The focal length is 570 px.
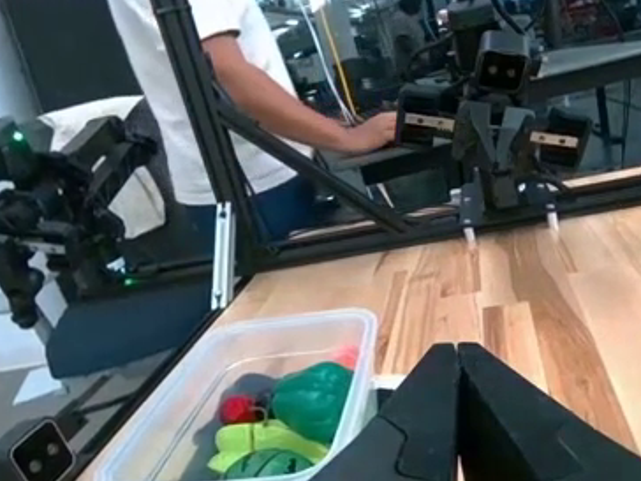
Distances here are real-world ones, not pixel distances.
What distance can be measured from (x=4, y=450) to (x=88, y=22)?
3.021 metres

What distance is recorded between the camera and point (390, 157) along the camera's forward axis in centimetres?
112.3

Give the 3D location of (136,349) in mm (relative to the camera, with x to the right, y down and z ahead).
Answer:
(-464, 283, 1546)

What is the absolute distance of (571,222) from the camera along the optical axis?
26.06 inches

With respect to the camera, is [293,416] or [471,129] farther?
[471,129]

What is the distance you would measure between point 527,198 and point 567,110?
154 millimetres

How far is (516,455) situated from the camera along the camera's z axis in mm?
63

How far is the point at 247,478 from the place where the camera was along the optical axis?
280 millimetres

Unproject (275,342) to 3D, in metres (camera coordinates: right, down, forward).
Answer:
(-0.029, 0.071, 0.403)

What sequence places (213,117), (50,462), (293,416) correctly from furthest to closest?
(213,117)
(50,462)
(293,416)

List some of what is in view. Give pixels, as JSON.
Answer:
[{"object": "tupperware", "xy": [265, 390]}]

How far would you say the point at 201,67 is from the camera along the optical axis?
0.741 metres

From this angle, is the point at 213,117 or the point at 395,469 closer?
the point at 395,469

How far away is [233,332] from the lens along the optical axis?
0.405 meters

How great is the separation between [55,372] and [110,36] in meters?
2.001

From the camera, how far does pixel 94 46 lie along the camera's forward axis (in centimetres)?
302.4

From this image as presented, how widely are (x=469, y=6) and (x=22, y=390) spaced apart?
2840 mm

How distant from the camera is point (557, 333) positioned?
0.443m
